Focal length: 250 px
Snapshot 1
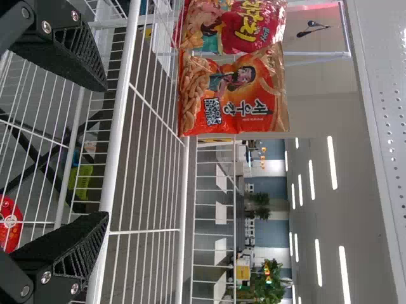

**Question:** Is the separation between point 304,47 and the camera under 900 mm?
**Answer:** no

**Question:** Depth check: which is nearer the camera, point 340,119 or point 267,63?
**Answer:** point 267,63

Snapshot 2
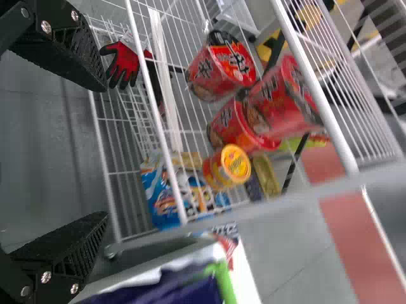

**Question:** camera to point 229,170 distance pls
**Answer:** 455 mm

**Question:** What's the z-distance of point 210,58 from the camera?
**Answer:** 491 mm

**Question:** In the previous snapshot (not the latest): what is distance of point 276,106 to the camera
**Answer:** 437 mm

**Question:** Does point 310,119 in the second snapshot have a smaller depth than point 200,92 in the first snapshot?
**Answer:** yes

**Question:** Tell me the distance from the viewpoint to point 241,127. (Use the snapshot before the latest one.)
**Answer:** 458 mm

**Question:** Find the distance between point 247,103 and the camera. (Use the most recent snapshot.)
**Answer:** 454 mm

